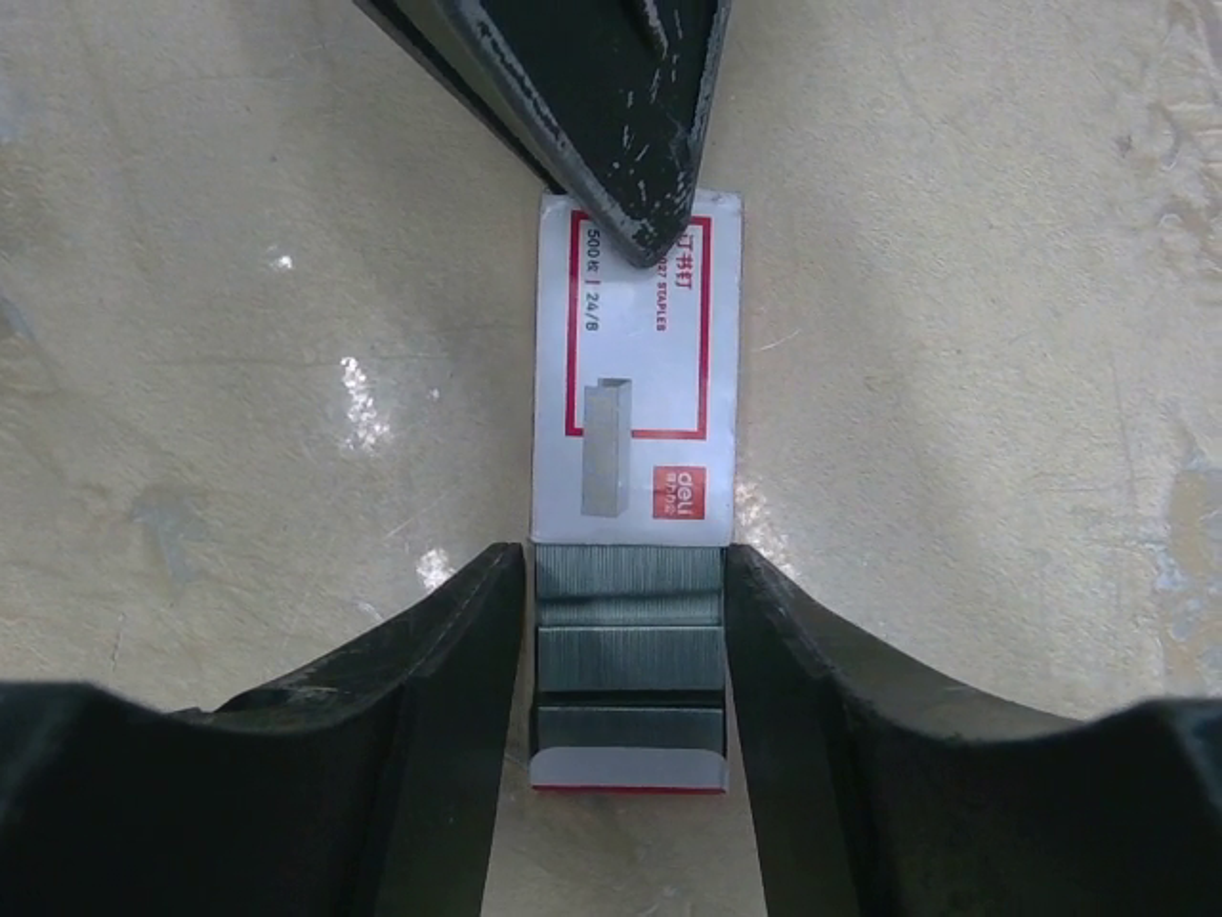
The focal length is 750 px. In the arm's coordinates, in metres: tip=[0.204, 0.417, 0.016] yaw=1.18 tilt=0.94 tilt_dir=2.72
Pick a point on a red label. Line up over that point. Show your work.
Red label: pixel (676, 482)
Spot straight below the gripper: (619, 560)
Error right in the picture ≈ 0.011 m
Error up in the picture ≈ 0.015 m
Picture right, in the arm's axes = (cos(yaw), sin(yaw)) = (cos(1.18), sin(1.18)) = (0.381, 0.925)
Picture up, in the arm's axes = (-sin(yaw), cos(yaw)) = (-0.925, 0.381)
Move = error right × picture right + error up × picture up = 0.011 × (0.381, 0.925) + 0.015 × (-0.925, 0.381) = (-0.010, 0.016) m
Target = tip + move = (0.204, 0.417) + (-0.010, 0.016) = (0.194, 0.433) m
Distance to move = √((-0.010)² + 0.016²) = 0.019 m
Lined up before moving (within 0.02 m)? 0.019 < 0.02, so yes
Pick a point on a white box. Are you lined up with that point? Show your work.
White box: pixel (659, 325)
Spot straight below the gripper: (619, 560)
Error right in the picture ≈ 0.007 m
Error up in the picture ≈ 0.045 m
Picture right, in the arm's axes = (cos(yaw), sin(yaw)) = (cos(1.18), sin(1.18)) = (0.381, 0.925)
Picture up, in the arm's axes = (-sin(yaw), cos(yaw)) = (-0.925, 0.381)
Move = error right × picture right + error up × picture up = 0.007 × (0.381, 0.925) + 0.045 × (-0.925, 0.381) = (-0.039, 0.024) m
Target = tip + move = (0.204, 0.417) + (-0.039, 0.024) = (0.165, 0.441) m
Distance to move = √((-0.039)² + 0.024²) = 0.046 m
Lined up (within 0.02 m)? 0.046 ≥ 0.02, so no
